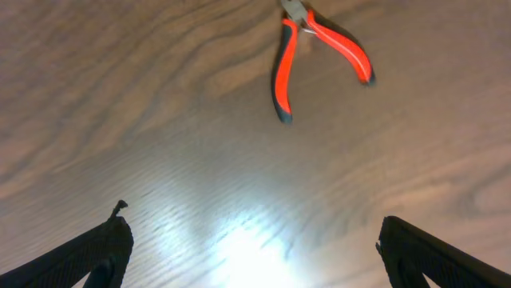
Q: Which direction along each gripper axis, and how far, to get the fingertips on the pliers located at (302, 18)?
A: right: 3.8cm, up: 7.6cm, forward: 15.5cm
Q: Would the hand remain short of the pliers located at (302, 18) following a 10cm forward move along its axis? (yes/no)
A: yes
